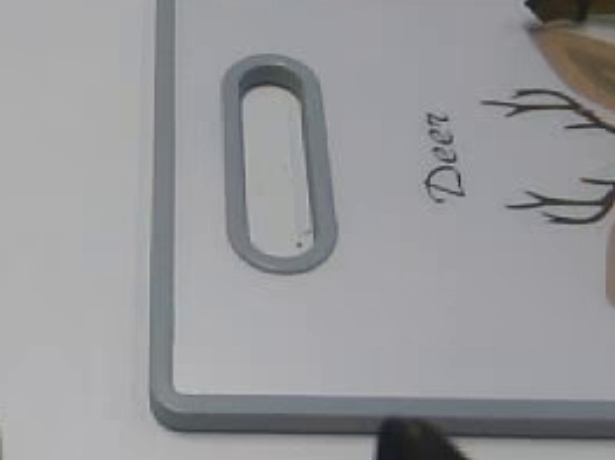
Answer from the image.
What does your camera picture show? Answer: It shows part of a pale board with a grey rim, a slot handle and the word "Deer" beside drawn antlers, lying on a white surface.
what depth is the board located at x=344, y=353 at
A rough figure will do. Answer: about 0.39 m
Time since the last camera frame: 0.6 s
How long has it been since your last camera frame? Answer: 0.6 seconds
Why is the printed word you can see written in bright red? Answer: The printed word isn't red; it's in dark, nearly black lettering.
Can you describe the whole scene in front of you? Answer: A pale board with a grey border and a rounded slot handle lies on a plain white surface. The word "Deer" is printed sideways on it, next to branching antlers and brown shapes at the right edge. A blurry dark shape pokes in at the bottom of the view.
